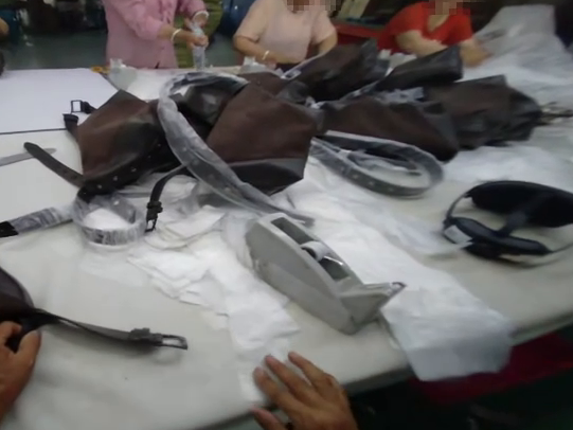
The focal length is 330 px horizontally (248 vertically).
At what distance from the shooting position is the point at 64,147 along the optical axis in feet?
2.331

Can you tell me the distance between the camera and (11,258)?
385 millimetres

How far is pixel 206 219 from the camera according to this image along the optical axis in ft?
1.952

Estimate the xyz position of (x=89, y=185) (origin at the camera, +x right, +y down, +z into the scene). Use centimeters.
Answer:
(-34.7, -7.9, 54.7)

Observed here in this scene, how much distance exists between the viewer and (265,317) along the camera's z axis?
1.552 ft

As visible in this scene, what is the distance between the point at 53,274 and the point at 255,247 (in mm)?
309

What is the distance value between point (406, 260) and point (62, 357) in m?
0.573

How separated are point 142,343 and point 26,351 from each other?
138 millimetres

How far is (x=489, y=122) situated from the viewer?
1173 millimetres

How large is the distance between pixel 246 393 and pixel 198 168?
0.437 meters

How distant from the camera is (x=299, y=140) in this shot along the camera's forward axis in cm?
71.5

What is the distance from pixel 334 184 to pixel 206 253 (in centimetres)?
43.3

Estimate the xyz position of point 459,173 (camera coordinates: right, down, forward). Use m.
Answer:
(0.388, -0.131, 1.107)

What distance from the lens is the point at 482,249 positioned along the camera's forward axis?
2.523 ft

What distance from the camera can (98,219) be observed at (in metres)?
0.534

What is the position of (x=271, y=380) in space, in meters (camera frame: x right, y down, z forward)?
(-0.014, 0.249, 0.394)

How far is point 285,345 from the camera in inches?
17.58

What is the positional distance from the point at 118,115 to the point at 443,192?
2.476 ft
